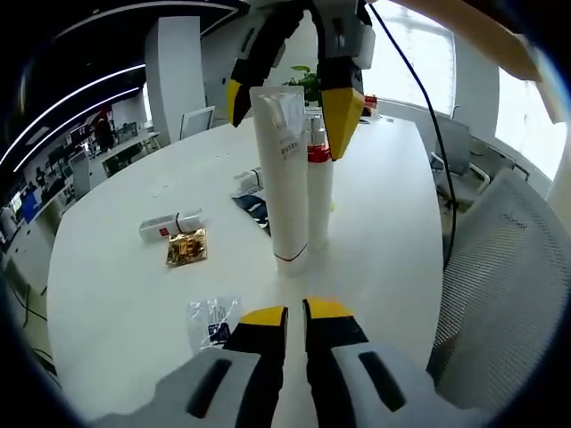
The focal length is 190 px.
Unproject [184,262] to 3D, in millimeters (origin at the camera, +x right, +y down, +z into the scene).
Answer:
(-144, 67, 224)

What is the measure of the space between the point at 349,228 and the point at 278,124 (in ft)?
0.642

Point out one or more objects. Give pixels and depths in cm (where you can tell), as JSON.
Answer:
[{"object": "red band", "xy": [318, 154]}, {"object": "tall white tube", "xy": [284, 178], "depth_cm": 14.0}, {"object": "white table", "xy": [116, 293]}, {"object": "mesh chair", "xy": [500, 276]}]

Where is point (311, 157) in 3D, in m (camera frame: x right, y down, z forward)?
(0.020, -0.051, 0.166)

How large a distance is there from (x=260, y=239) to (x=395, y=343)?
214mm

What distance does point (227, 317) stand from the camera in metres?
0.166

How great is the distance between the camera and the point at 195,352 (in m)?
0.130

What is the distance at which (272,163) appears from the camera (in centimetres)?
13.3

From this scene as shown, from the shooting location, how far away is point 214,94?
2770mm

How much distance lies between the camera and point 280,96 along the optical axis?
0.108 metres

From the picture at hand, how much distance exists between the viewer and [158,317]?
15.5 cm

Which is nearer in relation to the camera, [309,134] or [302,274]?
[309,134]

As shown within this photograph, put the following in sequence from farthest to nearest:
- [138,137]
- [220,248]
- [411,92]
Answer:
[138,137]
[411,92]
[220,248]

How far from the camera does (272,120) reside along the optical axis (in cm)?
11.5

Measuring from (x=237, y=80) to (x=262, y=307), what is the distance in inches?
8.75

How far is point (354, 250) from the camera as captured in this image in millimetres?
234

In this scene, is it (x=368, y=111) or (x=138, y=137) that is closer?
(x=368, y=111)

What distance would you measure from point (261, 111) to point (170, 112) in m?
2.772
